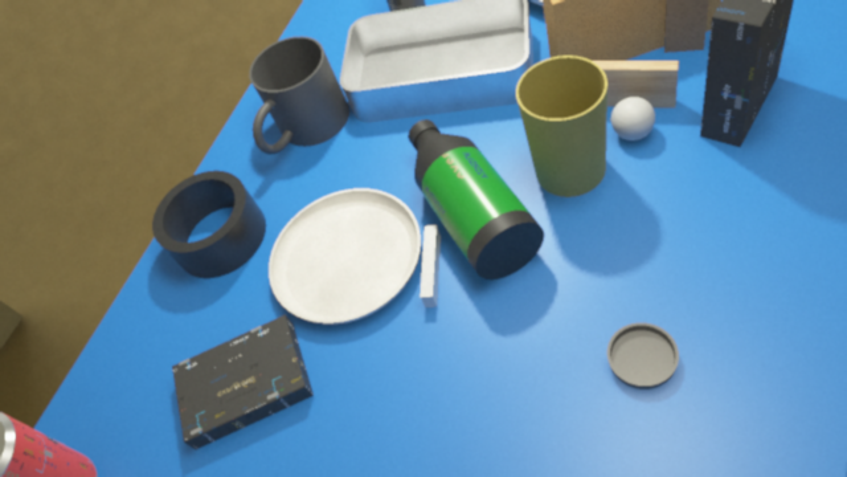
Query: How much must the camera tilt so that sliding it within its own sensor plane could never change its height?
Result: roughly 37°
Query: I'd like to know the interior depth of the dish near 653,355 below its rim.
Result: roughly 0.3 inches
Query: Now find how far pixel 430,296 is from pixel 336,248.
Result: roughly 4.8 inches
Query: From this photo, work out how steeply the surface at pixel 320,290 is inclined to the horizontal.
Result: roughly 0°
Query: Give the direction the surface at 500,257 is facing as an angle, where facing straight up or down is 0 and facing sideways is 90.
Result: roughly 90°
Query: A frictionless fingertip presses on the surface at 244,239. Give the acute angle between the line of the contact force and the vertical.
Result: roughly 90°
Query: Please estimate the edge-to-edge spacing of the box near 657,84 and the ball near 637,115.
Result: roughly 0.5 inches
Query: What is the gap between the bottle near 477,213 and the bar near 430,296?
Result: roughly 0.3 inches
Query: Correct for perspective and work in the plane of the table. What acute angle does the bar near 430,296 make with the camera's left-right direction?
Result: roughly 87°
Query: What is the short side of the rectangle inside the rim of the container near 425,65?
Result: roughly 4.4 inches
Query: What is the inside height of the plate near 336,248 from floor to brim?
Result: roughly 0.5 inches
